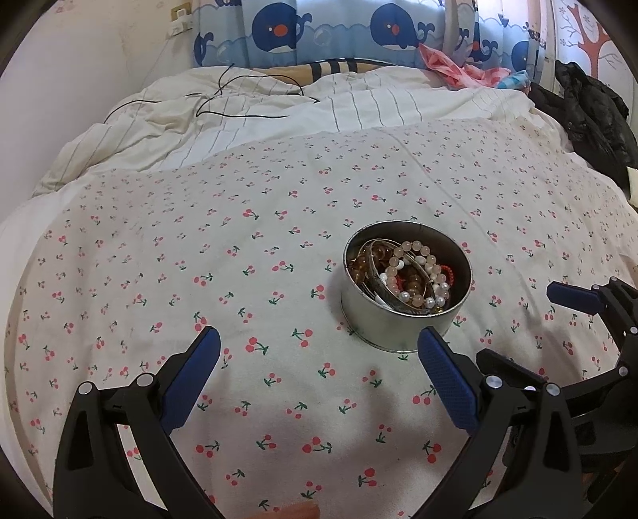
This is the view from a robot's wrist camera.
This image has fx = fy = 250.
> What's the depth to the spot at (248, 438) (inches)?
Maybe 5.0 in.
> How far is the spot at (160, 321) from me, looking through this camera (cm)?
The depth is 18.8 cm.
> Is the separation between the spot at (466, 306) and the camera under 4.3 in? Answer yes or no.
no
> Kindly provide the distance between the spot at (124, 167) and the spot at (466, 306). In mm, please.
Best guess: 674 mm.
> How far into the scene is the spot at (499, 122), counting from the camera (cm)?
The spot at (499, 122) sits about 44.6 cm away.
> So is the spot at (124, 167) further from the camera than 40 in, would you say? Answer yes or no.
no
